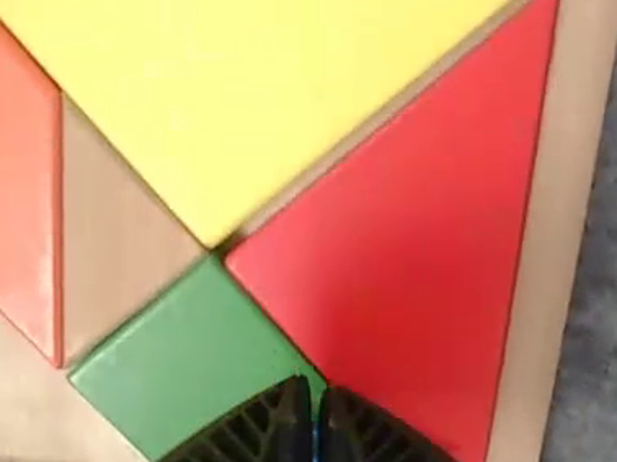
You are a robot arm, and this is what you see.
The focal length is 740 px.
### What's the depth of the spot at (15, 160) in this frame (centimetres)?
roughly 12.6 centimetres

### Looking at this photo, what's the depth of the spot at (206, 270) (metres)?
roughly 0.126 metres

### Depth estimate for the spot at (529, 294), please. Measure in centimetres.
roughly 12.4 centimetres

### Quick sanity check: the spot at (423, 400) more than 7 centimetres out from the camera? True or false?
true

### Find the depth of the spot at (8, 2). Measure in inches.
roughly 4.8 inches

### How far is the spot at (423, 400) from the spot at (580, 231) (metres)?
roughly 0.040 metres

